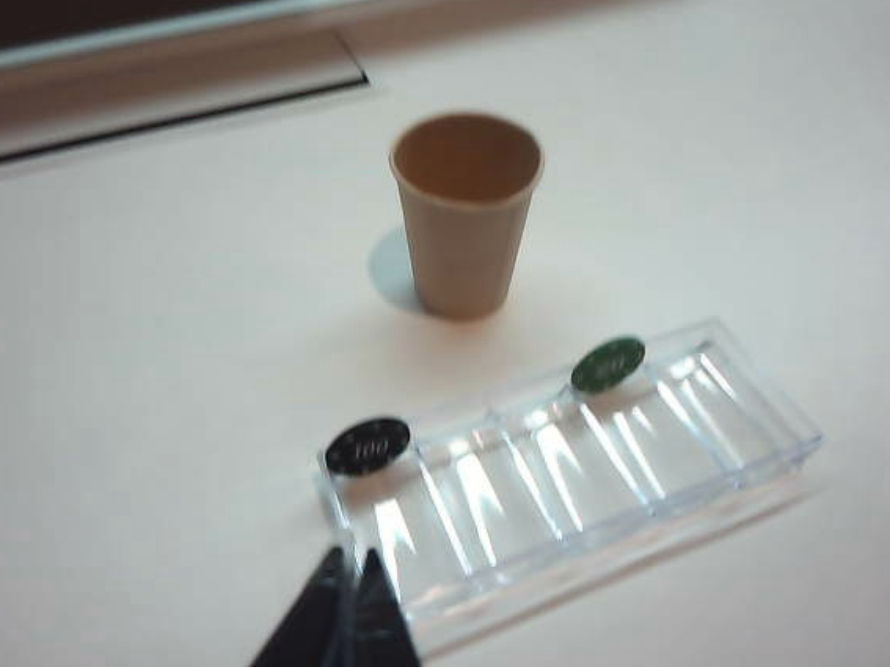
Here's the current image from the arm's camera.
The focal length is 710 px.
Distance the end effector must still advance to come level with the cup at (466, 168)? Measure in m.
0.291 meters
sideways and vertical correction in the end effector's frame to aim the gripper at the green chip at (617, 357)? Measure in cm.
10.0 centimeters right and 10.9 centimeters down
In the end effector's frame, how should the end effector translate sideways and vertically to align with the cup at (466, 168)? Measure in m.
0.031 meters right and 0.044 meters down
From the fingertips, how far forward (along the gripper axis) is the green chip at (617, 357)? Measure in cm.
21.3 centimeters
